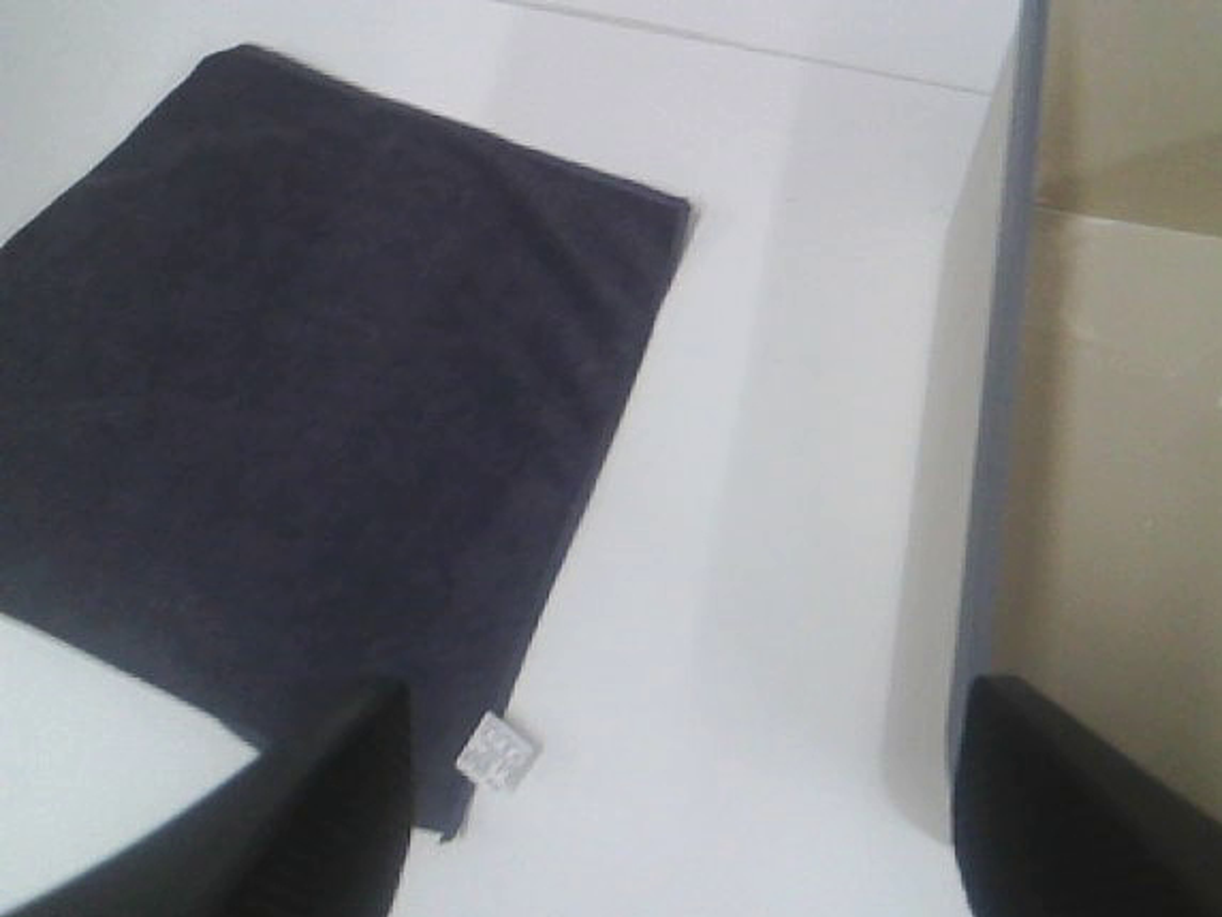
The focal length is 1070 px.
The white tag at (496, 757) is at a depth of 47.5 centimeters.
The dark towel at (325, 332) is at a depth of 53.3 centimeters.
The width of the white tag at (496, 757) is 2.9 centimeters.
